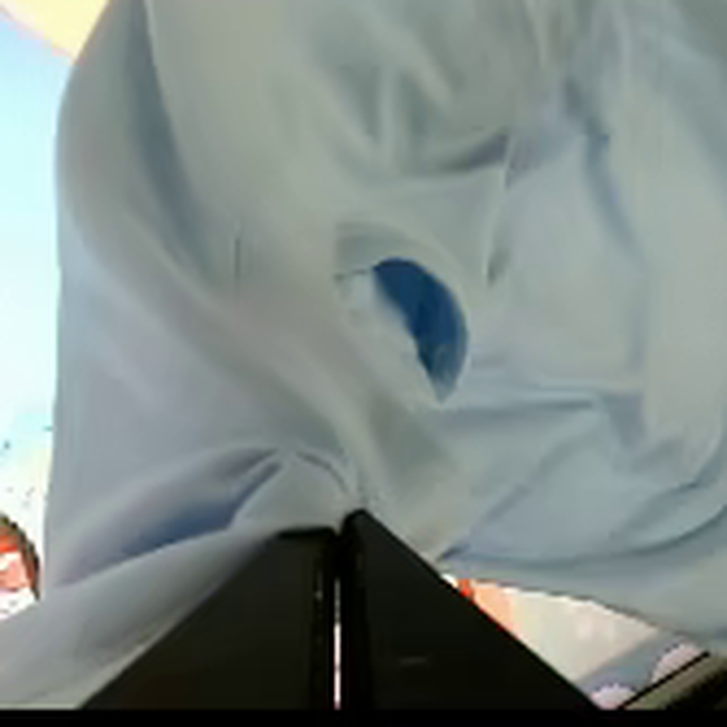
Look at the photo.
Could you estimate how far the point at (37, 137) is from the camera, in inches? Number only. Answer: 14.8
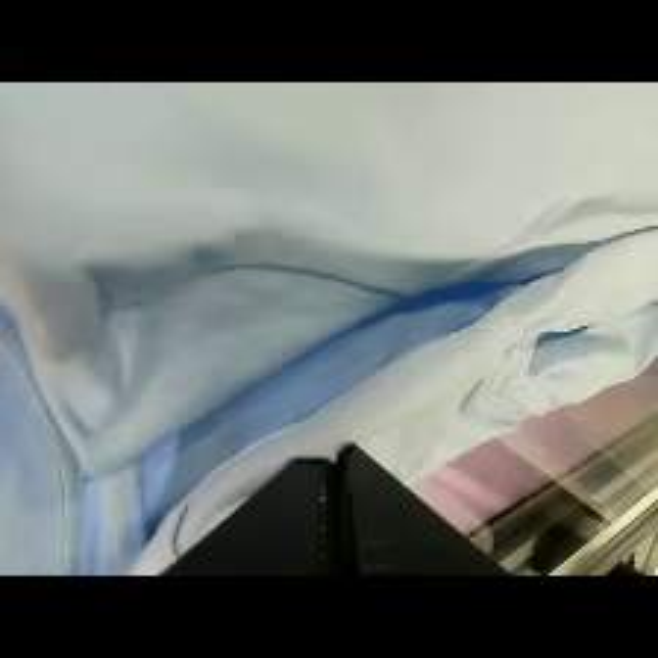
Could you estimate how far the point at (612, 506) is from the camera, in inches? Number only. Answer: 27.8
